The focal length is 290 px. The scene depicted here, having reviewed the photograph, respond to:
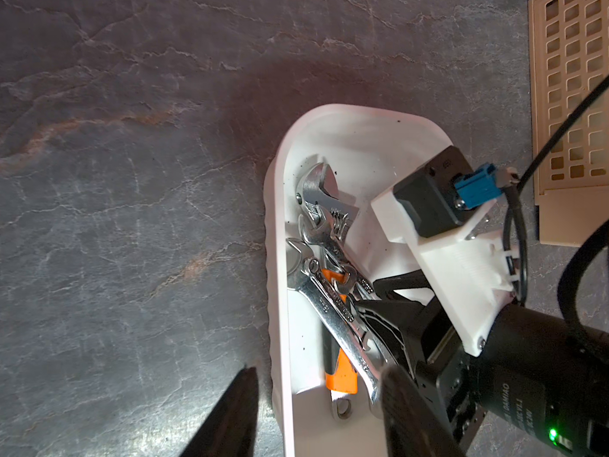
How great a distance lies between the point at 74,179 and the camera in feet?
0.61

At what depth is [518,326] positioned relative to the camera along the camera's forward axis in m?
0.15

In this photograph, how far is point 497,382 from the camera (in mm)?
151

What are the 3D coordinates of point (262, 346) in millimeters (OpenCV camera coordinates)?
(-32, 86, 234)

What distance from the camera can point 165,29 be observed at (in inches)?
7.96

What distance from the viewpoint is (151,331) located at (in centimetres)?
20.4

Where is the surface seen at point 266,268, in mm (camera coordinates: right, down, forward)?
(-30, 29, 234)

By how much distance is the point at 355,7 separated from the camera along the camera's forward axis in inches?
10.44

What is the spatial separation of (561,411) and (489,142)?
0.988 ft

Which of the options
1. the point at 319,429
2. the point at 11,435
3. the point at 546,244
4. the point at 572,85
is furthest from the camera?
the point at 546,244

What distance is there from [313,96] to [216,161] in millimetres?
100

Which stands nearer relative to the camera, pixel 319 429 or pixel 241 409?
pixel 241 409

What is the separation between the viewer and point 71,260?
18.5 cm

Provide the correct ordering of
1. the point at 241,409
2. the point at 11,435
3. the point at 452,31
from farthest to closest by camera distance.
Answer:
the point at 452,31 → the point at 11,435 → the point at 241,409

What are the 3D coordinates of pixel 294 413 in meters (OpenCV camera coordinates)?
(-0.007, 0.139, 0.239)

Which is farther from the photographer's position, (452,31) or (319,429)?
(452,31)

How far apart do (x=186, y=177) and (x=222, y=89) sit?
68 mm

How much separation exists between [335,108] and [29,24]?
0.607 feet

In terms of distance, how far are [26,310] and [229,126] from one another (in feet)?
0.53

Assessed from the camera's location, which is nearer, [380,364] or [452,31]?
[380,364]

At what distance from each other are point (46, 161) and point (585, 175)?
1.707 ft

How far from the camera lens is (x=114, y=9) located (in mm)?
191

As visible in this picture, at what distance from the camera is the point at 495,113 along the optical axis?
1.147ft
